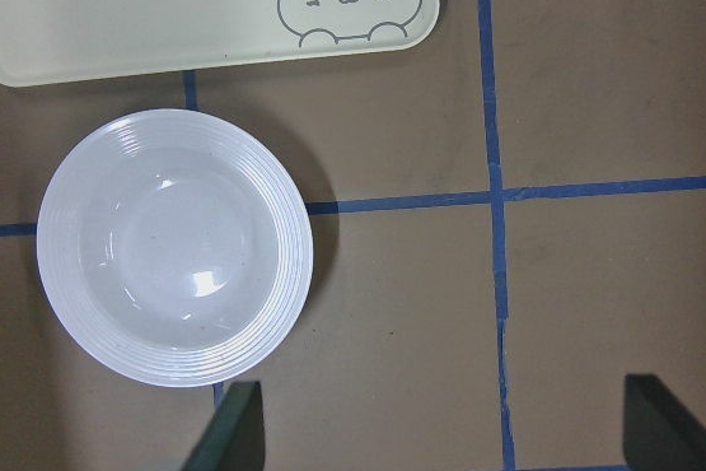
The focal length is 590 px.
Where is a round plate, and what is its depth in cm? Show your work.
Location: (177, 252)
Edge pixels: (174, 110), (174, 386)
Size in the image = 386 − 110 = 276 px
Physical size ≈ 22.1 cm
Depth = focal length × physical size ÷ size in the image = 590 × 22.1 ÷ 276 = 47.2 cm
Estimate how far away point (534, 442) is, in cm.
49.8
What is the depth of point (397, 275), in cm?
49.2
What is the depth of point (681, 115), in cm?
46.8
